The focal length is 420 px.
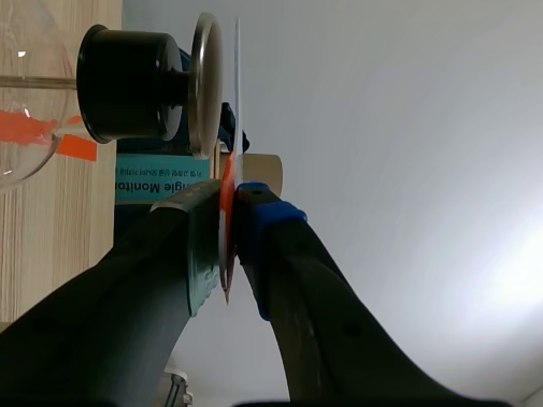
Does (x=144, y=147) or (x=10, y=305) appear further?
(x=144, y=147)

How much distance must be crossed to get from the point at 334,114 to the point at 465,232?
2.093 ft

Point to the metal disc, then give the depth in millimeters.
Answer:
[206, 82], 129 millimeters

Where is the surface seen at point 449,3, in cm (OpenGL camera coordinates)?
(36.8, 41.2, -84.1)

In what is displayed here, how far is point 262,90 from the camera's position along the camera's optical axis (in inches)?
38.97

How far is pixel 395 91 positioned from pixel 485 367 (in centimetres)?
168.2

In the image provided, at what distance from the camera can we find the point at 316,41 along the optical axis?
0.902m

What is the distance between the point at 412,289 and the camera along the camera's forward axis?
1.592m

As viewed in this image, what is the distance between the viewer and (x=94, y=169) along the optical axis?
0.432m

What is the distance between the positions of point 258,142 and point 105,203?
673mm

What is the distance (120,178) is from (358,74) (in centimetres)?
62.1

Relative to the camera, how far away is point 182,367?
2.077m

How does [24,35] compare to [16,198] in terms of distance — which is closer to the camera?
[24,35]

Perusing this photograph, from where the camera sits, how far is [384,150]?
1117 millimetres

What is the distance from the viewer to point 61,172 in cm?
36.1

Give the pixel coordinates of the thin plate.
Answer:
(237, 91)

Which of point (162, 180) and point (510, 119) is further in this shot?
point (510, 119)

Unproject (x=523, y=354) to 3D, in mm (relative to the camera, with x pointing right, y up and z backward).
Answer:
(1160, -699, -1946)

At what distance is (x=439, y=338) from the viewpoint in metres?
1.858

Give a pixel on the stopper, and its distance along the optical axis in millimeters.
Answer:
(131, 83), 124 millimeters
